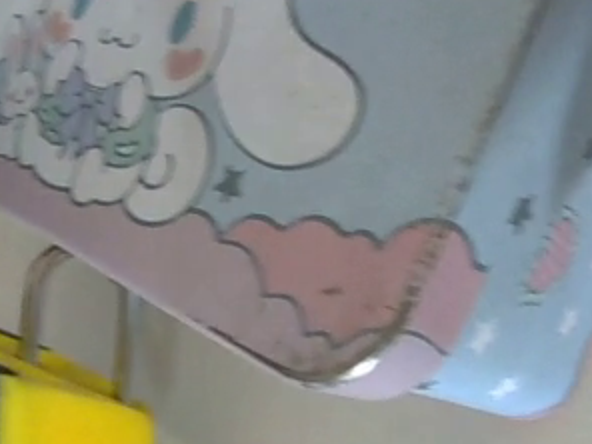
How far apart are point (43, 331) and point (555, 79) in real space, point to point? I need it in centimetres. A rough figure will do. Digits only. 21
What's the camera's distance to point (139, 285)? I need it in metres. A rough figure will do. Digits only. 0.13
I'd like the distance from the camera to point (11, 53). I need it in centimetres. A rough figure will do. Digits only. 18
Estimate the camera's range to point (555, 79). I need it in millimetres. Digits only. 106
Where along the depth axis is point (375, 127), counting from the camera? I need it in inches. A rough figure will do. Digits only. 4
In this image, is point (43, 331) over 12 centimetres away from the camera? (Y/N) Y
